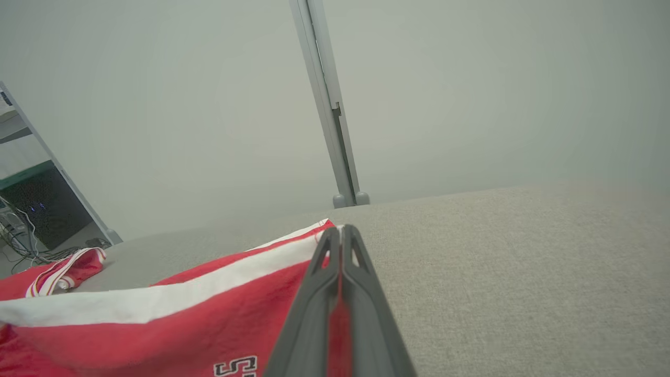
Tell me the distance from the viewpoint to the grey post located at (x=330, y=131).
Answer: 71.1 centimetres or so.
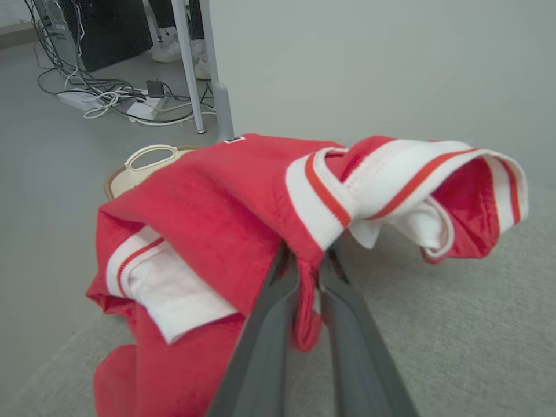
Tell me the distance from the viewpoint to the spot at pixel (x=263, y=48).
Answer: 66.0 centimetres or so.
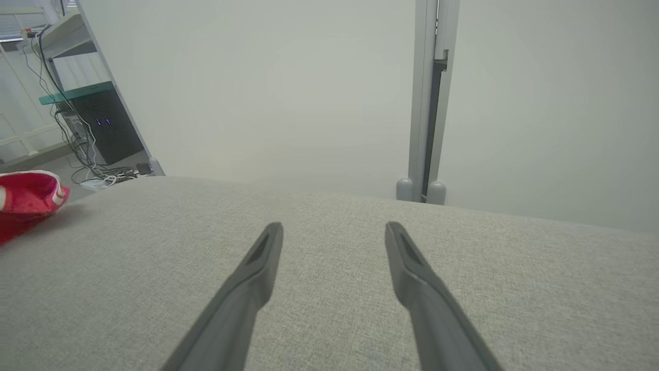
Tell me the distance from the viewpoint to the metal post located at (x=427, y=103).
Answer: 51.5 centimetres or so.
